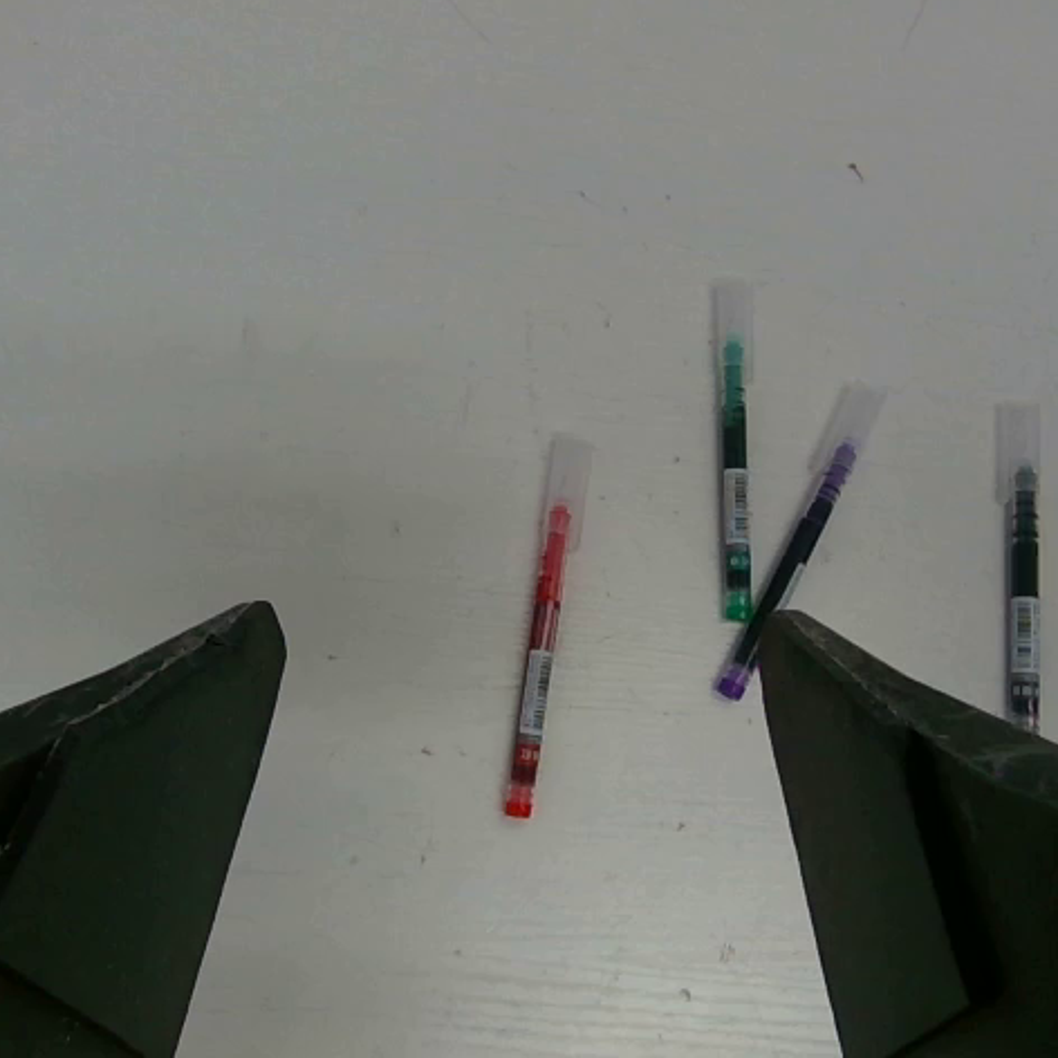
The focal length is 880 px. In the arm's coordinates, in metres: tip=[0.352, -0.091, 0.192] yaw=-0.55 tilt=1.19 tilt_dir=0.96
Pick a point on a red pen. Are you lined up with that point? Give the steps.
Red pen: pixel (568, 485)
Going straight down, the gripper lands at: (461, 716)
Gap right in the picture ≈ 0.038 m
Gap up in the picture ≈ 0.088 m
Picture right, in the arm's axes = (cos(yaw), sin(yaw)) = (cos(-0.55), sin(-0.55)) = (0.853, -0.523)
Picture up, in the arm's axes = (-sin(yaw), cos(yaw)) = (0.523, 0.853)
Move = gap right · picture right + gap up · picture up = 0.038 · (0.853, -0.523) + 0.088 · (0.523, 0.853) = (0.078, 0.055) m
Target = tip + move = (0.352, -0.091) + (0.078, 0.055) = (0.430, -0.036) m
Length of the move = √(0.078² + 0.055²) = 0.095 m
Lined up (within 0.02 m)? 0.095 ≥ 0.02, so no
